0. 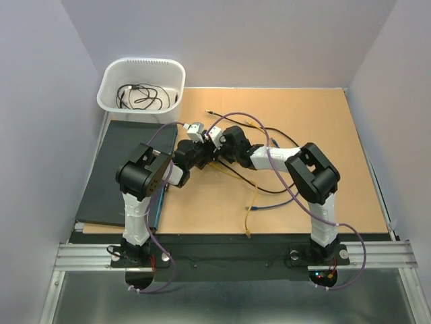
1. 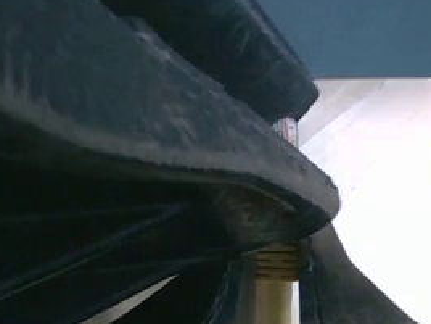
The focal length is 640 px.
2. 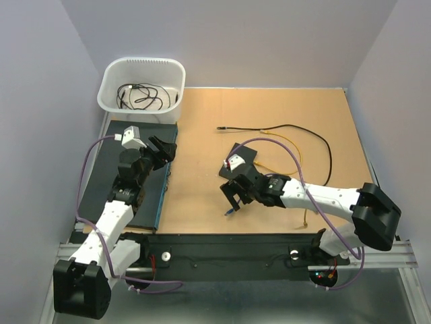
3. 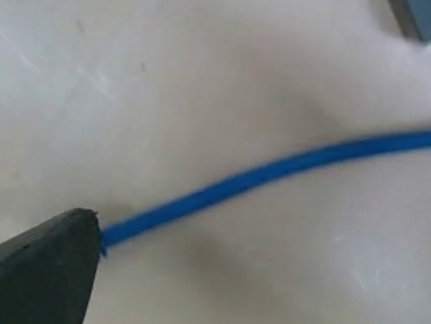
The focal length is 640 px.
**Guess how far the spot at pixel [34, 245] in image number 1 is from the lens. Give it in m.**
~0.071 meters

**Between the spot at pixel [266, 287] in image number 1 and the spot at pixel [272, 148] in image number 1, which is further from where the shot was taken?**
The spot at pixel [266, 287] in image number 1

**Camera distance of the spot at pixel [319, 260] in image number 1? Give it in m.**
~0.104 meters

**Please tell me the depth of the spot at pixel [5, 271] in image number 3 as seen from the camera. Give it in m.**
~0.109 meters

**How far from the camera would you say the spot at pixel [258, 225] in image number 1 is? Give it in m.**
~0.095 meters

